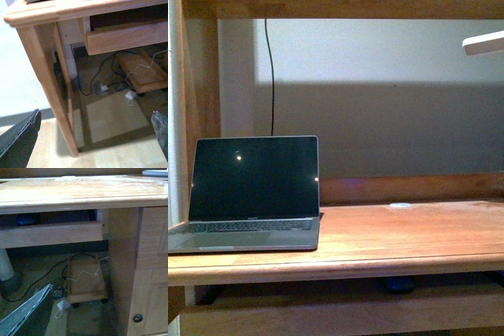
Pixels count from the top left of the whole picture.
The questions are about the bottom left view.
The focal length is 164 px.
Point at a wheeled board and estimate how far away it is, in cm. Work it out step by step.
Pixel: (86, 280)
Opposite edges: (67, 281), (102, 275)
Size in pixels = sqrt((102 - 67)^2 + (281 - 275)^2) = 36 px
Real size ≈ 24.5 cm
Distance = focal length * real size / size in pixels = 164 * 24.5 / 36 = 111.6 cm
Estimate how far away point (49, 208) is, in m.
0.342
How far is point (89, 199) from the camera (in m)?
0.357
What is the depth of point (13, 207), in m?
0.338
